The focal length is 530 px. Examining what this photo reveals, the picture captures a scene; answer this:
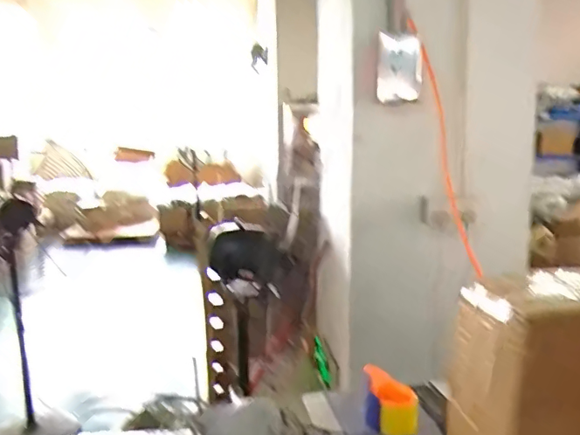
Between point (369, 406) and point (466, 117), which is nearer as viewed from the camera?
point (369, 406)

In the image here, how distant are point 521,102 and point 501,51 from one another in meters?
0.18

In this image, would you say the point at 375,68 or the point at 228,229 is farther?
the point at 375,68

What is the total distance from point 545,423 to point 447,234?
2.912ft

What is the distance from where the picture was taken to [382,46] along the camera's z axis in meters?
1.53

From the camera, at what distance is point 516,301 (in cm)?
68.3

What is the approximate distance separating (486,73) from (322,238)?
87.8 cm

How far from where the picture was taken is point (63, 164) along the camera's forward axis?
199.5 centimetres

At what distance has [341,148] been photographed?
1.84 metres

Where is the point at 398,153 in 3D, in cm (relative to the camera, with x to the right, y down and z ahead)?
(34.0, -20.1, 164.7)

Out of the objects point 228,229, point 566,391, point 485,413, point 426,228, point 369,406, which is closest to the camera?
point 485,413

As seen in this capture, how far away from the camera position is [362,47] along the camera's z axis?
5.110 feet

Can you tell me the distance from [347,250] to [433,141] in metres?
0.47

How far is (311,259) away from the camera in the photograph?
6.401 ft

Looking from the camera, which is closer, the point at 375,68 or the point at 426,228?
the point at 375,68

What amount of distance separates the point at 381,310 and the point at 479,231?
429 millimetres

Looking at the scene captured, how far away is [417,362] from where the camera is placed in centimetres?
185.8

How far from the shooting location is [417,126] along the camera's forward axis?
162.9 cm

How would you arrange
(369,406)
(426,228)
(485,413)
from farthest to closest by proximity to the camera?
(426,228), (369,406), (485,413)

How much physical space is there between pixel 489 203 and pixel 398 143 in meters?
0.35

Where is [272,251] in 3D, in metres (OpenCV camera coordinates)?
(-0.049, 0.092, 1.444)

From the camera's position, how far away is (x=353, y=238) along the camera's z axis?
1.72m

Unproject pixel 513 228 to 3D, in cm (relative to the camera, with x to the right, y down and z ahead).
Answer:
(73.6, 3.6, 173.8)
